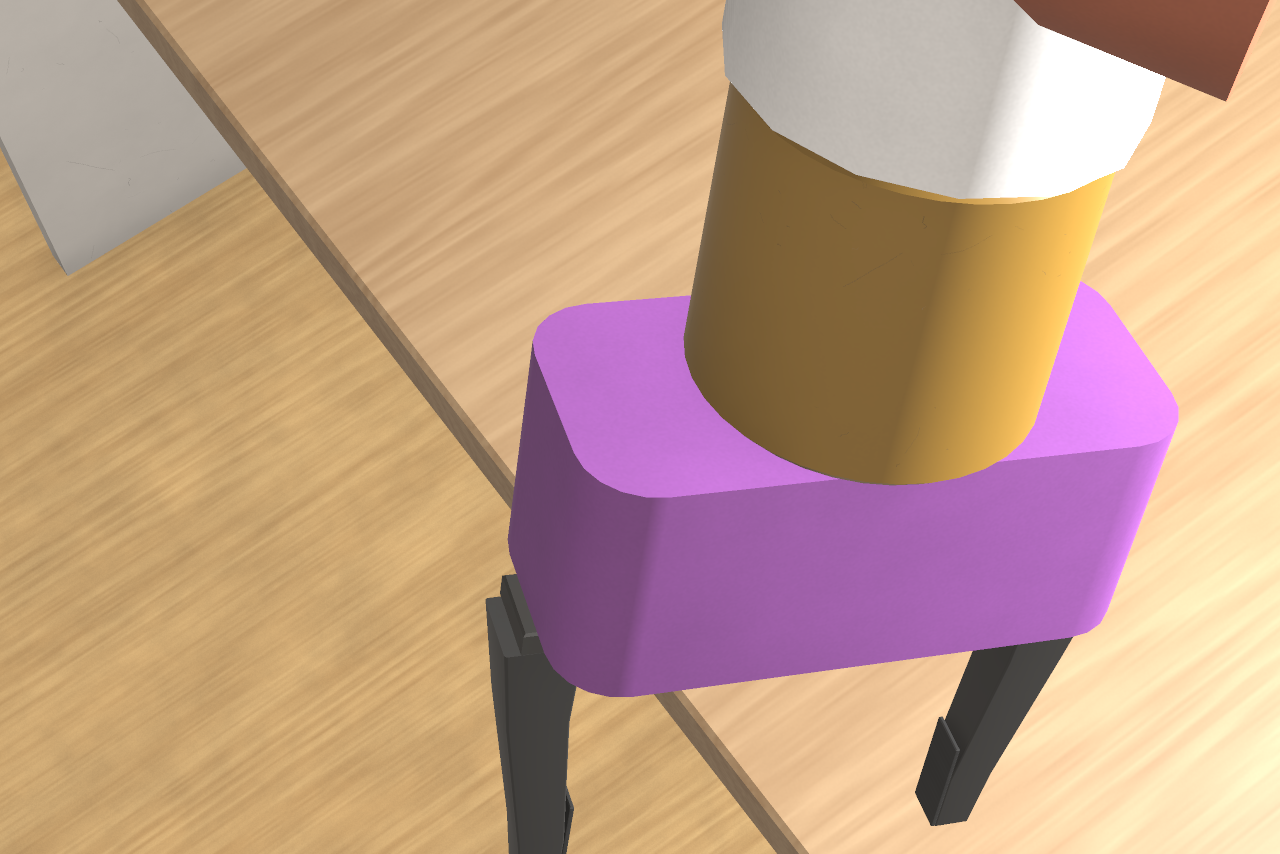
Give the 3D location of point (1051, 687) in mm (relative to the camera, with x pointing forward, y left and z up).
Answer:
(673, -123, -78)

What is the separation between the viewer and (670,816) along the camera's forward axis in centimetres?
138.1

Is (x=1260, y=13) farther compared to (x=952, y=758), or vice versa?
(x=952, y=758)

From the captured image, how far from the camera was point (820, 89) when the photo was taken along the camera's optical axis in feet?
1.151

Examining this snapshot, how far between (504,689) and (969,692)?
0.381 feet

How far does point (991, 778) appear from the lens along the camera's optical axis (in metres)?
0.661

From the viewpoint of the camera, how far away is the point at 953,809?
52.0 cm

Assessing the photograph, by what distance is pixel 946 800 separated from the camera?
1.696 ft

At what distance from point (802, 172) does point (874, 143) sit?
1.8 cm

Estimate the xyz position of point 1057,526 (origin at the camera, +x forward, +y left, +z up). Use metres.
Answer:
(0.427, -0.079, -0.019)

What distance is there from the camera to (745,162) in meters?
0.376

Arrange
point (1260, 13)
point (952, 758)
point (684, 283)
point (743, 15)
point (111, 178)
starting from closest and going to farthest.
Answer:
point (1260, 13) < point (743, 15) < point (952, 758) < point (684, 283) < point (111, 178)

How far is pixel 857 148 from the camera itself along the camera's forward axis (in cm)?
35.1

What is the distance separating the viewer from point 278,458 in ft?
4.855

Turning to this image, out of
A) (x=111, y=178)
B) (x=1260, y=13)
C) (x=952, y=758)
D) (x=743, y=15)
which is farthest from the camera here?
(x=111, y=178)

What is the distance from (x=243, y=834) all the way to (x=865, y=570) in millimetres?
1022

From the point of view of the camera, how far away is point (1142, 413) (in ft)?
1.397

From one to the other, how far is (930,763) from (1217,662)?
0.190m

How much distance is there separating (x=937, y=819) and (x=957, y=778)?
0.014m

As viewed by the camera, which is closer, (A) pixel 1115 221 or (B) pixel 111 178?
(A) pixel 1115 221

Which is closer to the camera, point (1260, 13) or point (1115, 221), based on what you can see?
point (1260, 13)

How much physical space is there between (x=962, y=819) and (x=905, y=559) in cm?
12.6

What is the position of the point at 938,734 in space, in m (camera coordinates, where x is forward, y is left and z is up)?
(0.513, -0.068, -0.070)
